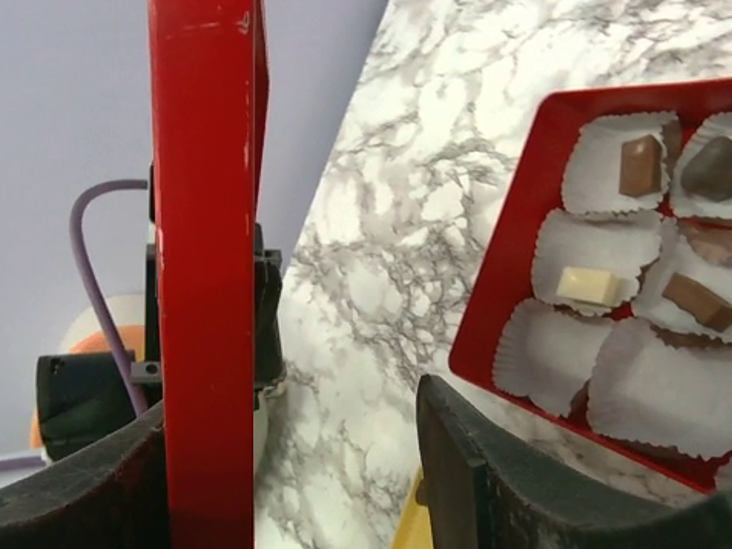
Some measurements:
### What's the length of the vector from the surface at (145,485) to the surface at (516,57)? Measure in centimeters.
53.8 cm

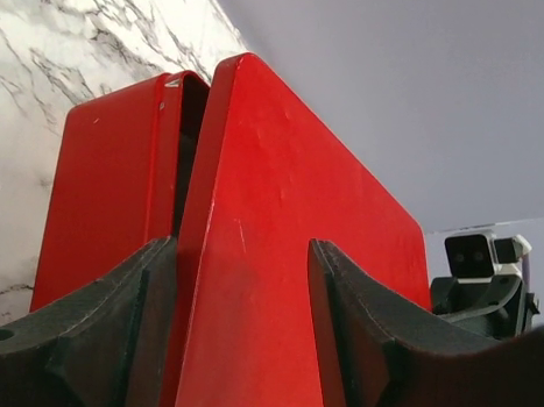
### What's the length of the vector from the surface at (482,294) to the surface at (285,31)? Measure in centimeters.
28.7 cm

